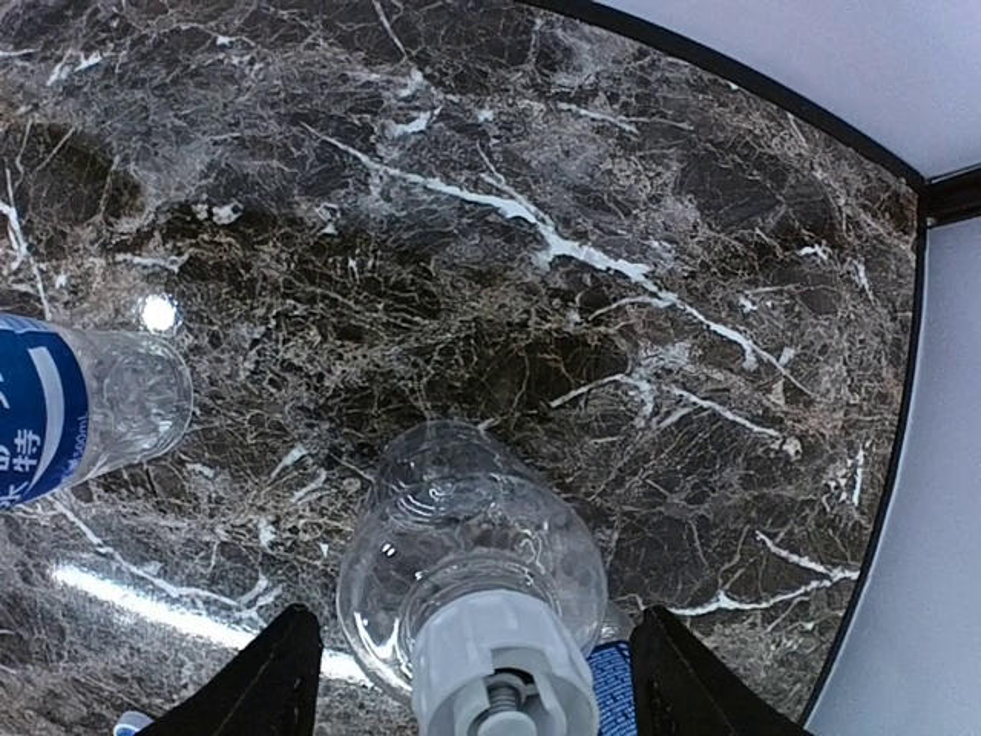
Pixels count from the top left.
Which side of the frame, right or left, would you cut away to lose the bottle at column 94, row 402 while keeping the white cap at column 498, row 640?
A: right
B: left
B
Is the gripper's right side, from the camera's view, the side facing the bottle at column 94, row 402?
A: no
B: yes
A
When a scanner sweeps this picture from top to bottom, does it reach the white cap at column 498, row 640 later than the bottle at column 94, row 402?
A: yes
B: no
A
